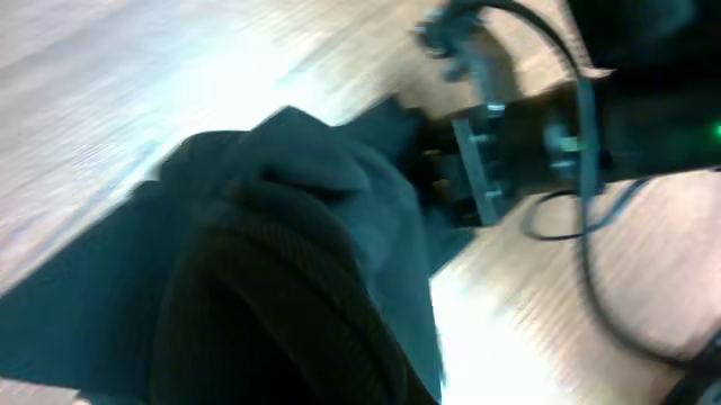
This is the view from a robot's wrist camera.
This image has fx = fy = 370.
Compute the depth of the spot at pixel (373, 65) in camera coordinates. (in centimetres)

31.7 centimetres

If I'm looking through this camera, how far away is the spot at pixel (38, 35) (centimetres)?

25.4 centimetres

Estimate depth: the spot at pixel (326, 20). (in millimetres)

308 millimetres

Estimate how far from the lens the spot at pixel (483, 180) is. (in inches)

8.3 inches

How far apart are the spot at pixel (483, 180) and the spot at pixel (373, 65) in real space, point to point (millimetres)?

162 millimetres

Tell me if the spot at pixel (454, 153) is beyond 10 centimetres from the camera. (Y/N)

Y

